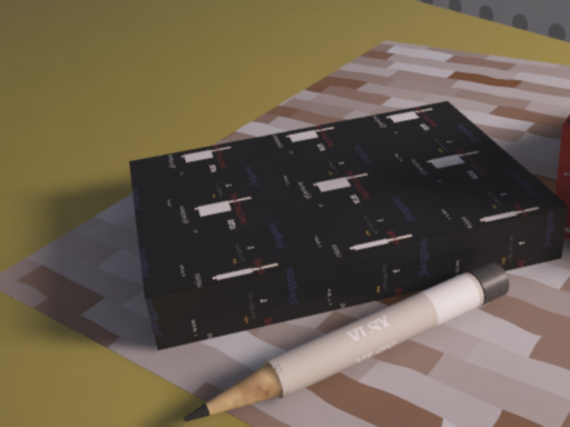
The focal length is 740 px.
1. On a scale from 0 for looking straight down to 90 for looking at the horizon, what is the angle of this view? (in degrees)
59
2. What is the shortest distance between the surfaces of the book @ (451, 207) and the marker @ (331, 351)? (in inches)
0.2
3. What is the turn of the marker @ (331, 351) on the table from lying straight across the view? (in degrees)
28
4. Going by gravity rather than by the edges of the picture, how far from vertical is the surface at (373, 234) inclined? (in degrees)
90
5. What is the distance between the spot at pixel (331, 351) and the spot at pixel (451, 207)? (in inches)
3.8
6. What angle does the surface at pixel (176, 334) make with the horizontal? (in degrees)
90
